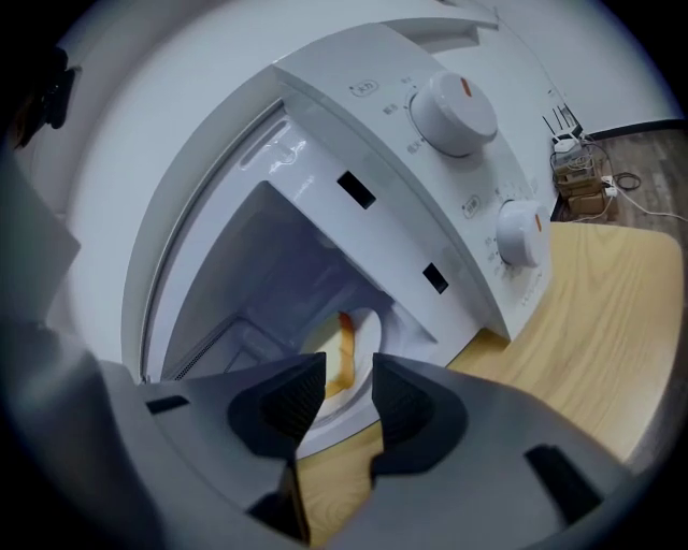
At which pixel can you see the food, and how far away, in inches? -> (343, 357), 6.3 inches
i need the depth for the white plate -> 7.5 inches
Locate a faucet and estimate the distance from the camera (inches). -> I don't see any faucet in this image.
